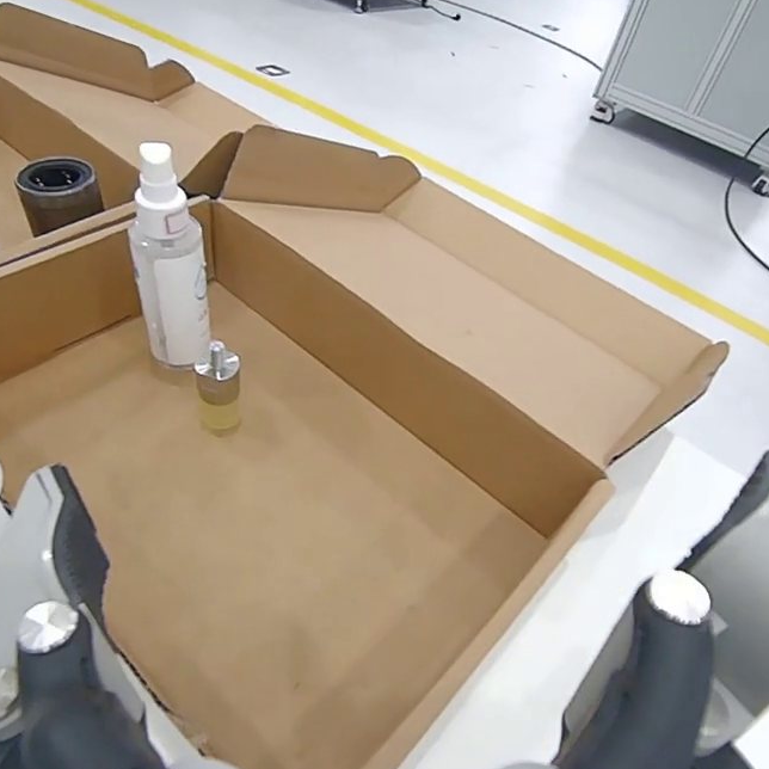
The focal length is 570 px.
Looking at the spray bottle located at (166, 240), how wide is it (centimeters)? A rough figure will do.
4

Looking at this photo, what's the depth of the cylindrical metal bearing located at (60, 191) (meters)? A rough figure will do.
0.37

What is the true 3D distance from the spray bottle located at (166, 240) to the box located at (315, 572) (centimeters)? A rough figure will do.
20

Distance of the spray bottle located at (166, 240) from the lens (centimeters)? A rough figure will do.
31

